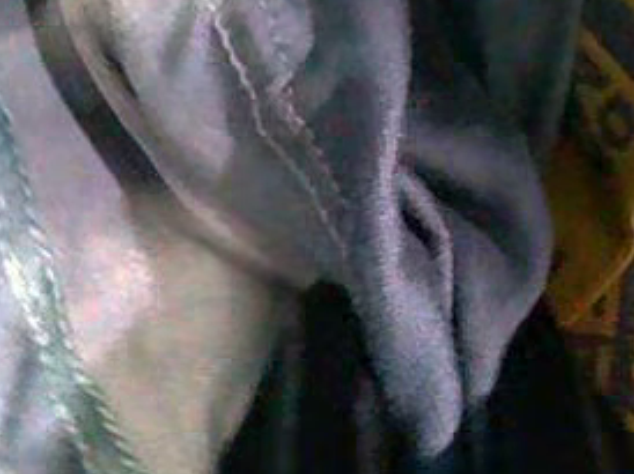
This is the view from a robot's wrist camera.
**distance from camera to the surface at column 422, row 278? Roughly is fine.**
Approx. 8 cm.

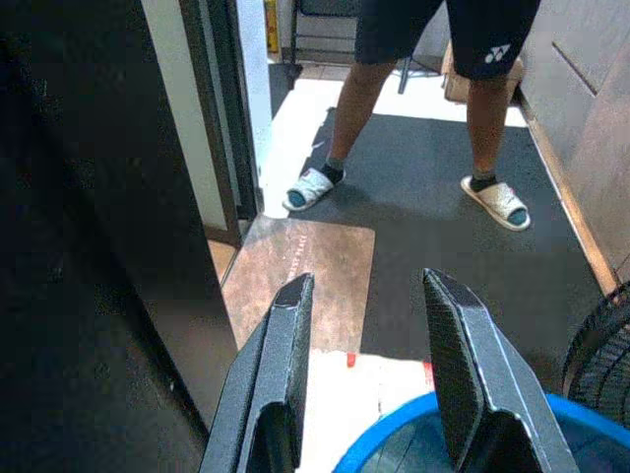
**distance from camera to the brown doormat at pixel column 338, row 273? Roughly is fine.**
Approx. 107 cm.

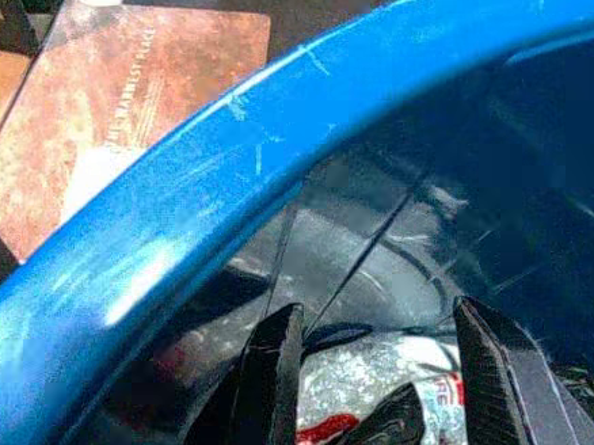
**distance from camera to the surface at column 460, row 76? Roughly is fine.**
Approx. 9 cm.

